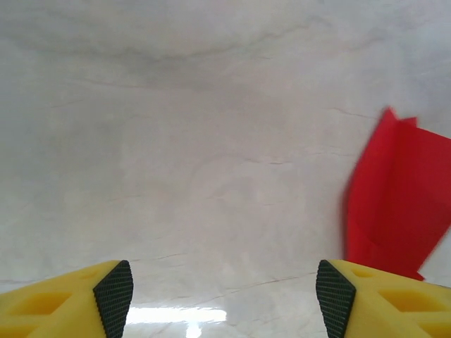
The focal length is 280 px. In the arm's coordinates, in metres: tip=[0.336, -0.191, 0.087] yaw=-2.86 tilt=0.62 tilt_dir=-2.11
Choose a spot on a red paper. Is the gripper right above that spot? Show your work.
Red paper: pixel (398, 220)
Where the gripper would land: (166, 228)
Gap right in the picture ≈ 0.179 m
Gap up in the picture ≈ -0.010 m (as if seen from straight overhead; perspective puts the point's pixel above the landing spot)
Picture right, in the arm's axes = (cos(yaw), sin(yaw)) = (cos(-2.86), sin(-2.86)) = (-0.961, -0.278)
Picture up, in the arm's axes = (-sin(yaw), cos(yaw)) = (0.278, -0.961)
Move = gap right · picture right + gap up · picture up = 0.179 · (-0.961, -0.278) + (-0.010) · (0.278, -0.961) = (-0.175, -0.040) m
Target = tip + move = (0.336, -0.191) + (-0.175, -0.040) = (0.161, -0.231) m
Distance to move = √((-0.175)² + (-0.040)²) = 0.180 m
Lined up (within 0.02 m)? 0.180 ≥ 0.02, so no
